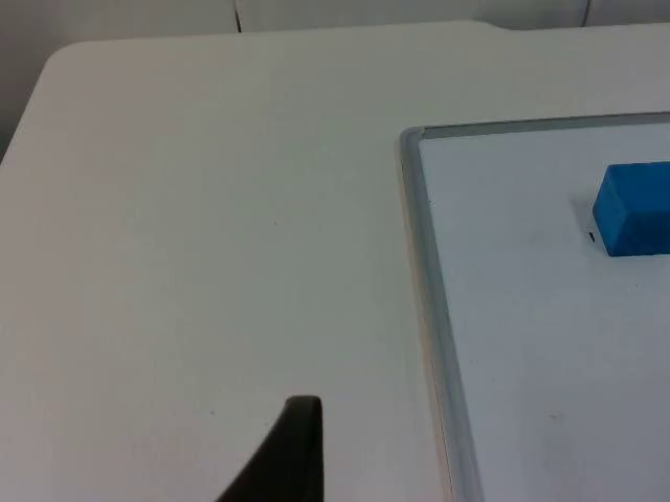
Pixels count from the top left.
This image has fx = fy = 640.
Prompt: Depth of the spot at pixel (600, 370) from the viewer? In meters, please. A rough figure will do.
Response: 0.43 m

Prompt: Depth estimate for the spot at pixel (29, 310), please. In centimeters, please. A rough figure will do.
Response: 49 cm

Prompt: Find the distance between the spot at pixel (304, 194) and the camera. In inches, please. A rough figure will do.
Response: 22 in

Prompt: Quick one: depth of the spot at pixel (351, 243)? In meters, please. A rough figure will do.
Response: 0.52 m

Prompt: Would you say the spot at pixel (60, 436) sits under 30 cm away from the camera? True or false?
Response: false

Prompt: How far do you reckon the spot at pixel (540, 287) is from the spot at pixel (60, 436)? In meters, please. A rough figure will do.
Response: 0.35 m

